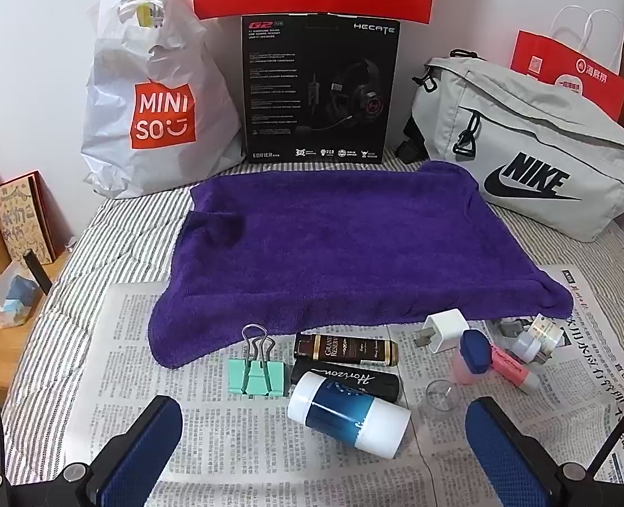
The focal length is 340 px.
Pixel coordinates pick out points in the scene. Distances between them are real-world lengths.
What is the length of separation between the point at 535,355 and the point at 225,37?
54.3 centimetres

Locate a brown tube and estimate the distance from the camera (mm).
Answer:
[345, 349], 254 mm

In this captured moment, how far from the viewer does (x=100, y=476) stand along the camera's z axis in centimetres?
5.7

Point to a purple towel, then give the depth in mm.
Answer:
[347, 239], 366 mm

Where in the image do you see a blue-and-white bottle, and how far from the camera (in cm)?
(349, 413), 18.9 cm

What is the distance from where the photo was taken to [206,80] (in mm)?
362

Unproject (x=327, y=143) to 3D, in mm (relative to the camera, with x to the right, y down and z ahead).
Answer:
(23, -168, 499)

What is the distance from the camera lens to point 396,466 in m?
0.185

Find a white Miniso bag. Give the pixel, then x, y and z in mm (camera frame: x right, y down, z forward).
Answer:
[152,100], at (-195, -195, 358)

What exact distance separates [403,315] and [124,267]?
0.298 m

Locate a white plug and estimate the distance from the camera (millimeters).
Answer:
(445,329), 249 millimeters

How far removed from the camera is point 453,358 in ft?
0.844

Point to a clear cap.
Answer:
(440, 398)

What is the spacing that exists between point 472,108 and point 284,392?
0.415 m

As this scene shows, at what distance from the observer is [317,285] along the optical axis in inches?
12.28

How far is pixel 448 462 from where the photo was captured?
0.182m

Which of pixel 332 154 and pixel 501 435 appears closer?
pixel 501 435

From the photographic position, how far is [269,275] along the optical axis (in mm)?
321

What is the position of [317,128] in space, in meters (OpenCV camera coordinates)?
(0.007, -0.186, 0.482)

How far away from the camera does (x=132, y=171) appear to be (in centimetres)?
41.5

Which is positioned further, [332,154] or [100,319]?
[332,154]

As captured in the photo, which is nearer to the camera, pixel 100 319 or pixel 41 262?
pixel 100 319

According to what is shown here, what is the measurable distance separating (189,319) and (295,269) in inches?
4.65
